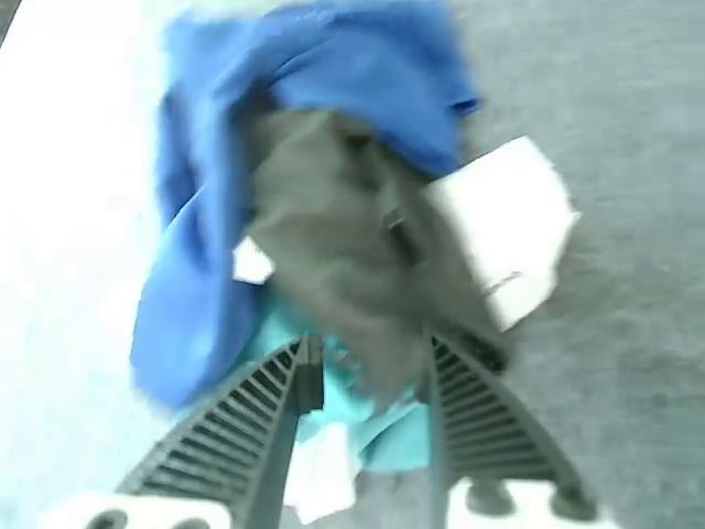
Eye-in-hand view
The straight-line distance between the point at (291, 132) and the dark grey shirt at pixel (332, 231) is 5 centimetres.
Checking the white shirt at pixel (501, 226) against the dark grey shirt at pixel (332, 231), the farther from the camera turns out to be the white shirt.
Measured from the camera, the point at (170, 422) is 30 centimetres away.
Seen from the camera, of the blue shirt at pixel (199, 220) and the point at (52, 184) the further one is the point at (52, 184).
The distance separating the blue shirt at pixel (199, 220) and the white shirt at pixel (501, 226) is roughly 16 centimetres.
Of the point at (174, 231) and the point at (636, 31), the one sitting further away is the point at (636, 31).
